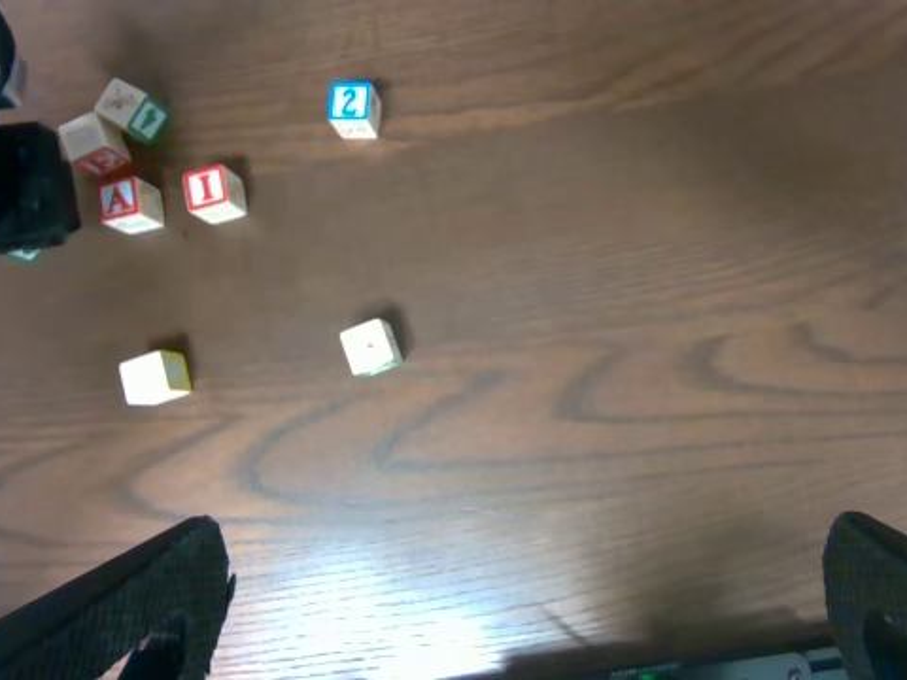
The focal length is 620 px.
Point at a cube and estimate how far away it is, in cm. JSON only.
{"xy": [356, 106], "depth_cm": 43.8}
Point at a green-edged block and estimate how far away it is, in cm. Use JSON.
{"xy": [150, 119], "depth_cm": 46.4}
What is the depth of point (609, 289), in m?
0.441
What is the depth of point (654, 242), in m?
0.444
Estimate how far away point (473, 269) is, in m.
0.449
